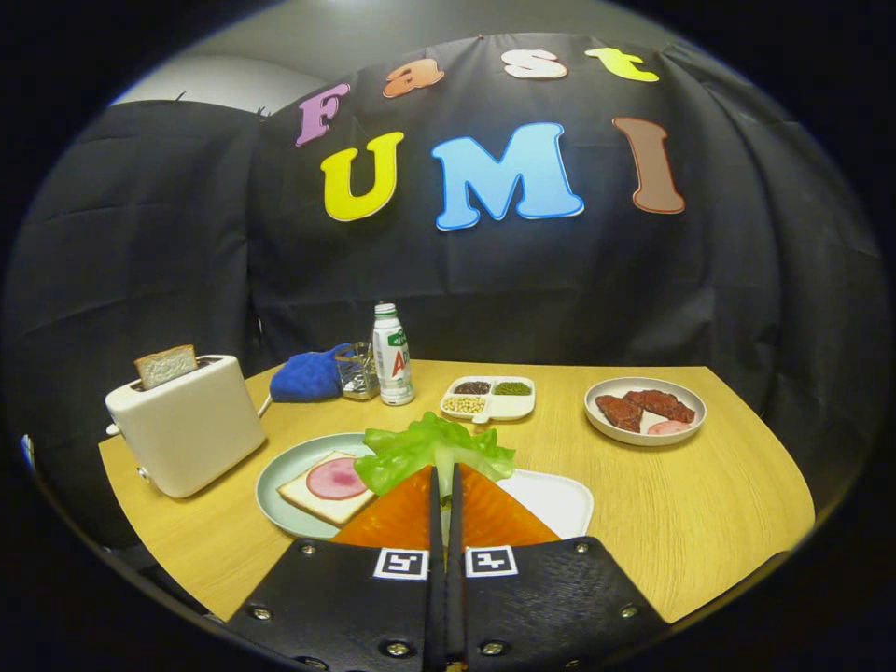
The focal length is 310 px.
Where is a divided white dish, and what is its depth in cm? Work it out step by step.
Pixel: (489, 398)
Edges: (441, 399), (536, 399)
Span in pixels = 536 - 441 = 95 px
Physical span ≈ 16.8 cm
Depth = focal length * physical span / span in pixels = 310 * 16.8 / 95 = 54.8 cm
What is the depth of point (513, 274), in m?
0.667
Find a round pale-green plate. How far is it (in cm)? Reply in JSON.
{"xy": [281, 472], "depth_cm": 32.3}
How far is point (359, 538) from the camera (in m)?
0.079
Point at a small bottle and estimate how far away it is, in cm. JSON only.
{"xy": [392, 355], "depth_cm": 53.0}
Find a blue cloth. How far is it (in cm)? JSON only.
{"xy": [309, 375], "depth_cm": 59.1}
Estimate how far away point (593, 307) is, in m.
0.632
